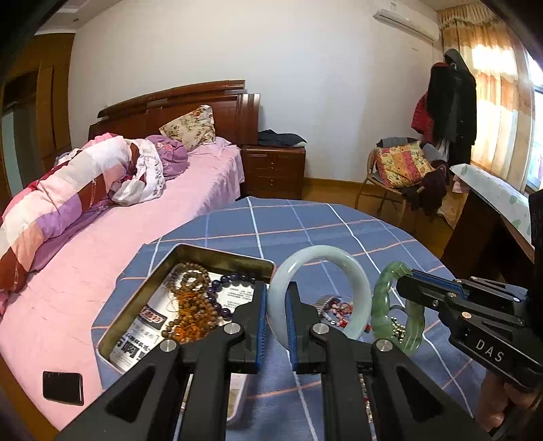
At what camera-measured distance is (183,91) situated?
1.45 metres

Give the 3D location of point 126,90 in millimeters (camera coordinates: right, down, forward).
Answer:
(-1608, -1574, 1430)

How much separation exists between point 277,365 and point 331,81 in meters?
2.16

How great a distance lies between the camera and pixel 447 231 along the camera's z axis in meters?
1.57

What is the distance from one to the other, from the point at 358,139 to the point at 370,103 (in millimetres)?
427

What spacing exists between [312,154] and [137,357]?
2.12m

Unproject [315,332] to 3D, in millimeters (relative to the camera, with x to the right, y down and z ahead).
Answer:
(17, 39, 75)

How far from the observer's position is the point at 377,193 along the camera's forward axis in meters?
1.83

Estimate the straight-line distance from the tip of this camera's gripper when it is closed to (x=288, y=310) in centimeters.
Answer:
3.7

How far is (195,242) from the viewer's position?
34.6 cm

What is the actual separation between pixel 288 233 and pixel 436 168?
1353 mm

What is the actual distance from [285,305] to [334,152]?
214.8 cm

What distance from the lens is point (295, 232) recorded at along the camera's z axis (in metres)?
0.39

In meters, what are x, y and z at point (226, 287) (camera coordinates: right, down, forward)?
(-0.065, 0.073, 0.277)

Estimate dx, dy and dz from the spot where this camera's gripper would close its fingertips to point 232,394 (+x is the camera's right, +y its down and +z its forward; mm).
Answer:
(-38, 115, 20)

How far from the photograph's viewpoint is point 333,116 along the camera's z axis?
1752mm

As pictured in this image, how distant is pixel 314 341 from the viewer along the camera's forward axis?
0.07m

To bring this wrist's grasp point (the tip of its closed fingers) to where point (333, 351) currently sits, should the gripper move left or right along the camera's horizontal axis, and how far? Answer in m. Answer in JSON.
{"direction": "right", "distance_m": 0.022}

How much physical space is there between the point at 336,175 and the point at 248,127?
105.5 cm

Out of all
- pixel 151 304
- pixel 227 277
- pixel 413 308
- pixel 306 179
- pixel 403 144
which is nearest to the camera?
pixel 413 308

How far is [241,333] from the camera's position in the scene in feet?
0.25

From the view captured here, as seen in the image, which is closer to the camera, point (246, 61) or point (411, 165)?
point (411, 165)

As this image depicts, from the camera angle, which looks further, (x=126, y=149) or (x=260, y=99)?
(x=260, y=99)

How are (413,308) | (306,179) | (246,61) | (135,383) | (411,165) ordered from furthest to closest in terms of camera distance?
(306,179) > (246,61) > (411,165) > (413,308) > (135,383)

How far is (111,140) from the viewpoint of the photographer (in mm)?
687

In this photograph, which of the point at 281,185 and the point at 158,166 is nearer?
the point at 158,166

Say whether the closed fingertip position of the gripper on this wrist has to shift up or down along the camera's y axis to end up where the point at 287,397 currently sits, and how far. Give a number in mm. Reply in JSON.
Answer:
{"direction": "down", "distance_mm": 127}
